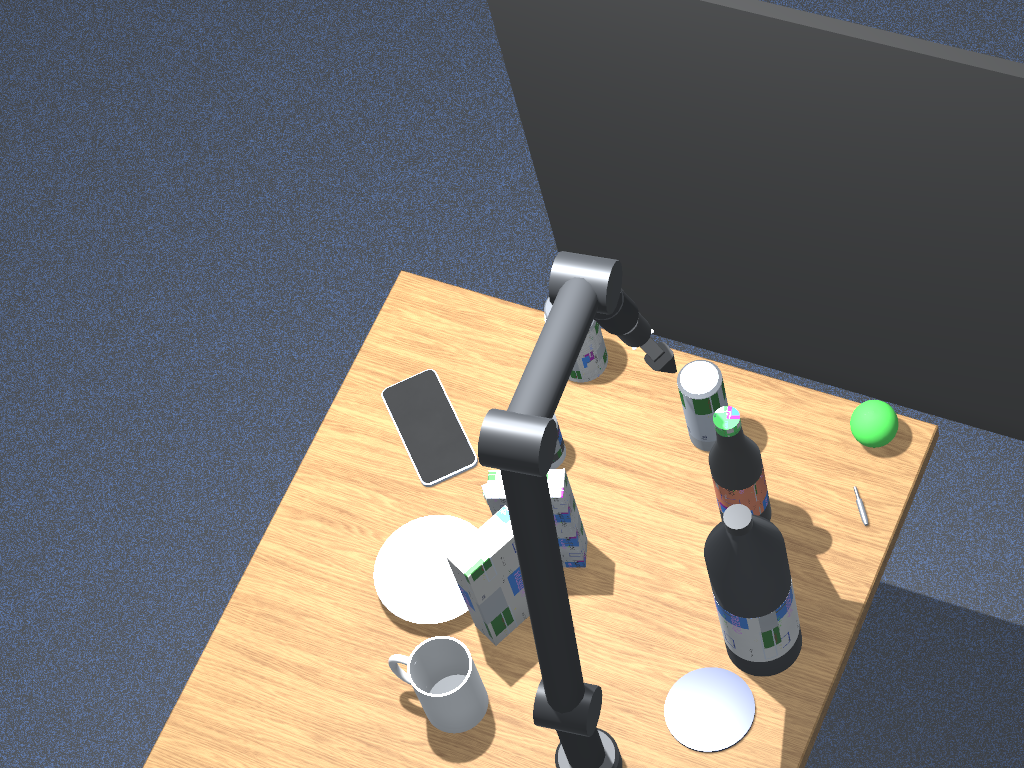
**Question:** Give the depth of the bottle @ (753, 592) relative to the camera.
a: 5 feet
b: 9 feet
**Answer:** b

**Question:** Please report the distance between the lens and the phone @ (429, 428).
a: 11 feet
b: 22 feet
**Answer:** a

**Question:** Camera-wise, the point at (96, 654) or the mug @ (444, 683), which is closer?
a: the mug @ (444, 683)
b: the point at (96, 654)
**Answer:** a

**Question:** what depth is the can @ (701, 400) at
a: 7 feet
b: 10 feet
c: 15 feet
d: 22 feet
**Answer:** b

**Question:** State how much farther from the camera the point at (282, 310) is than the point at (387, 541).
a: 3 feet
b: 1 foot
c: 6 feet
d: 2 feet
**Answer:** a

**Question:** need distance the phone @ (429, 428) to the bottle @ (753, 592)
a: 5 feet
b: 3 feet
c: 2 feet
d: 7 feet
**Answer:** c

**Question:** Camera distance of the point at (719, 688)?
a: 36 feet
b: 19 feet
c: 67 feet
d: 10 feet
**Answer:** d

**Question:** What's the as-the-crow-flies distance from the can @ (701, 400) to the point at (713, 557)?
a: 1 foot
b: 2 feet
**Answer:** a

